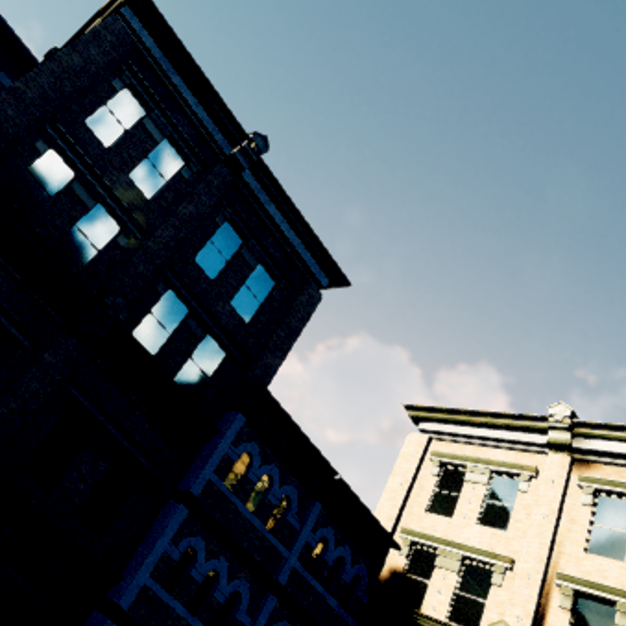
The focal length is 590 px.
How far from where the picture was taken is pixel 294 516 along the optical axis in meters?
18.1

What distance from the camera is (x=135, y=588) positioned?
14.2 meters

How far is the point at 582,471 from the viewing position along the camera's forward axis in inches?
797

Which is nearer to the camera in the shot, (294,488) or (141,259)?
(141,259)

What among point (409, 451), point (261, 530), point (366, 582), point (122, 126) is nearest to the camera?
point (122, 126)

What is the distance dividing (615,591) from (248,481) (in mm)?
9596

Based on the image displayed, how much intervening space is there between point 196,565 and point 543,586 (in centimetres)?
960

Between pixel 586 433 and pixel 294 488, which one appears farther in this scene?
pixel 586 433

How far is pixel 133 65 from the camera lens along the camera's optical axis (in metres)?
15.3

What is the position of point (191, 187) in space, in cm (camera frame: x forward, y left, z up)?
(1661, 364, 371)

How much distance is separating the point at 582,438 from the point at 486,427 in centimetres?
309

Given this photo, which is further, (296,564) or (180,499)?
(296,564)

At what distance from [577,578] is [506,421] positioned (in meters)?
5.31

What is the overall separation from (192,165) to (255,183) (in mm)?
2360

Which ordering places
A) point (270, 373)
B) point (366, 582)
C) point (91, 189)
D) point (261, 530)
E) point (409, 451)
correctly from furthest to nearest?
point (409, 451), point (366, 582), point (270, 373), point (261, 530), point (91, 189)

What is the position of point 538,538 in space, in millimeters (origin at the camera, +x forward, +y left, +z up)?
(19236, -6194, -6242)

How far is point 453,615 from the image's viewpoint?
19.2 m

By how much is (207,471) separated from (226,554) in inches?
90.0

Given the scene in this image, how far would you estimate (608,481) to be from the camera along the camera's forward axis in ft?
63.6

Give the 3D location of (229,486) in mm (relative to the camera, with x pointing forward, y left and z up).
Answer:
(16714, 2419, -4597)

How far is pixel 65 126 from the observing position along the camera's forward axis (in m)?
13.8

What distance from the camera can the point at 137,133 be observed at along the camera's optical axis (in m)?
15.3

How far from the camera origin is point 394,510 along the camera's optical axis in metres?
22.3
